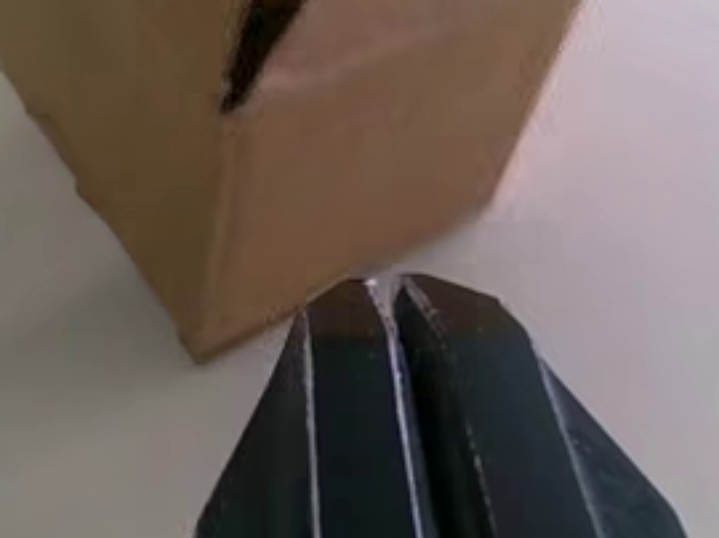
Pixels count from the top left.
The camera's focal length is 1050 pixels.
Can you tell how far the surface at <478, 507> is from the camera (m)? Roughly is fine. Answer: 0.06 m
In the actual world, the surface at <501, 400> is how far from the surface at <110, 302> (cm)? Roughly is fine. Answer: 12 cm
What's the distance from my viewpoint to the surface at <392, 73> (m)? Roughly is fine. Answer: 0.14 m
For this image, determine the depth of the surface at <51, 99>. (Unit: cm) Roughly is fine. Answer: 18 cm
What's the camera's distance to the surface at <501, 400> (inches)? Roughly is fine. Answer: 3 in
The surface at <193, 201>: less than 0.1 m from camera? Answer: no
